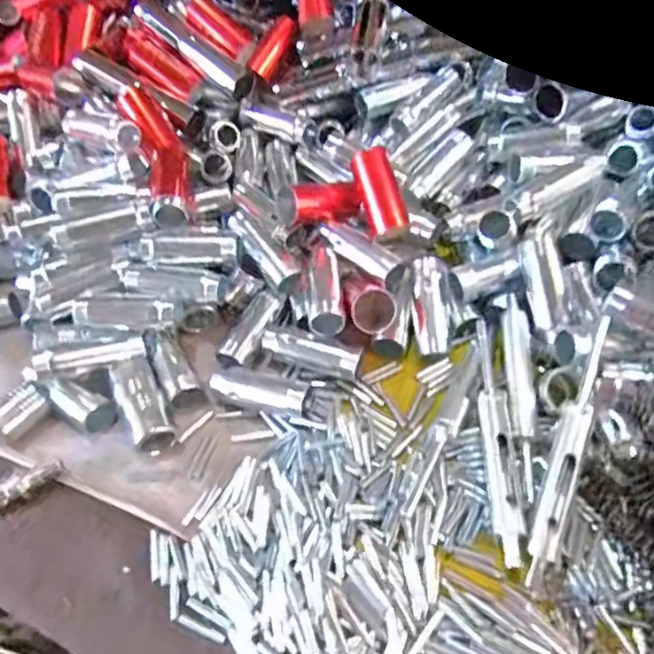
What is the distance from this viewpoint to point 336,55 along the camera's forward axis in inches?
19.34

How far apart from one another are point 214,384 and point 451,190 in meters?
0.241

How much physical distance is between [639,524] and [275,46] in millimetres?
463

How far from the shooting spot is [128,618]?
0.302 metres

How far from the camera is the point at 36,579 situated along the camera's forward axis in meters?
0.320

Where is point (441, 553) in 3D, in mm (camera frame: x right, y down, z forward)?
(62, 123, 300)

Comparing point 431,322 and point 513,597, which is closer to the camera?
point 513,597

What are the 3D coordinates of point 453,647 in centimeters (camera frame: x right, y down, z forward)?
(6.4, 16.2, 27.9)

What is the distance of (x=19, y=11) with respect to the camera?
0.526 m

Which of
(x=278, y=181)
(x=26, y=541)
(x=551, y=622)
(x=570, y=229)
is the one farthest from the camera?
(x=278, y=181)

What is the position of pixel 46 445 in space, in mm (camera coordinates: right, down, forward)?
(-187, 79, 369)

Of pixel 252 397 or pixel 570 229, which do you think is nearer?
pixel 252 397

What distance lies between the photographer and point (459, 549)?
11.85 inches

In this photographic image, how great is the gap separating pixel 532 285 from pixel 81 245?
0.320 m

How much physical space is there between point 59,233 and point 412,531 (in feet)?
1.008

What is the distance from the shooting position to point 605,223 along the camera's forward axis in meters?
0.382

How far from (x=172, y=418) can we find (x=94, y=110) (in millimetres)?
275

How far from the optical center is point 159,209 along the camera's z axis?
0.405m

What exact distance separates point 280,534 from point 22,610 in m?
0.154

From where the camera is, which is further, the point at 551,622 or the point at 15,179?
the point at 15,179

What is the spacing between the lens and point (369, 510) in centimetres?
31.3

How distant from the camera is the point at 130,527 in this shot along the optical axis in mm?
326

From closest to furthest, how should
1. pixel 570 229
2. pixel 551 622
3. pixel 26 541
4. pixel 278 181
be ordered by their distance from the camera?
pixel 551 622 < pixel 26 541 < pixel 570 229 < pixel 278 181
